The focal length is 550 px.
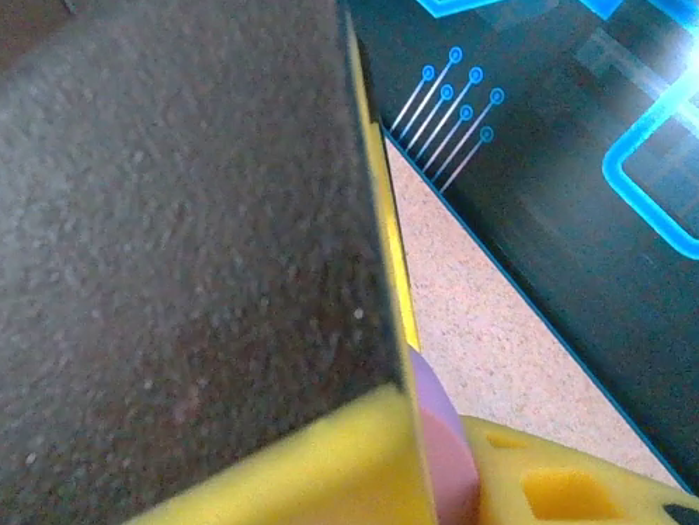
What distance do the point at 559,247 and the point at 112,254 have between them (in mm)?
612

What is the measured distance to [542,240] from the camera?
613 millimetres

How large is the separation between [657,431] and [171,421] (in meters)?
0.639

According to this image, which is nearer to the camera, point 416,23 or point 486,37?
point 486,37

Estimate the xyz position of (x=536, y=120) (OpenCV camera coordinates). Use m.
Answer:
(0.197, -0.150, 0.586)

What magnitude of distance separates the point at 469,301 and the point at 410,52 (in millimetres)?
324

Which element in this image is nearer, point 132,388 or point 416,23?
point 132,388

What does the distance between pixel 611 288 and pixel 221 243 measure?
1.964 feet

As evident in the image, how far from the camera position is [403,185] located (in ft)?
2.136

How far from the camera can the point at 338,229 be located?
0.038 metres

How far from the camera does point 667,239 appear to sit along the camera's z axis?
1.714ft

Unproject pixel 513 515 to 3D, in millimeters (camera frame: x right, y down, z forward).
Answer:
(18, 28, 63)

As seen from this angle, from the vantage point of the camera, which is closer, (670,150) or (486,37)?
(670,150)

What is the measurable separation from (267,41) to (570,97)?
1.921ft

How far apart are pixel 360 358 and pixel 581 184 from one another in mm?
584

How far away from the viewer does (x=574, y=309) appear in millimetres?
605

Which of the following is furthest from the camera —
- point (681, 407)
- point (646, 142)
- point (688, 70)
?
point (681, 407)

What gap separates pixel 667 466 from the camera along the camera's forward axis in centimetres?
55.6

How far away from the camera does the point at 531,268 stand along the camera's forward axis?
2.072 feet

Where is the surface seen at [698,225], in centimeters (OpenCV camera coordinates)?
(30.8, -3.3, 50.2)

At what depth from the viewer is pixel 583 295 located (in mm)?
595

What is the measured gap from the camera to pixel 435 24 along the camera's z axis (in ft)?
2.124

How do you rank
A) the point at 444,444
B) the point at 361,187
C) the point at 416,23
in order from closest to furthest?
the point at 361,187 < the point at 444,444 < the point at 416,23
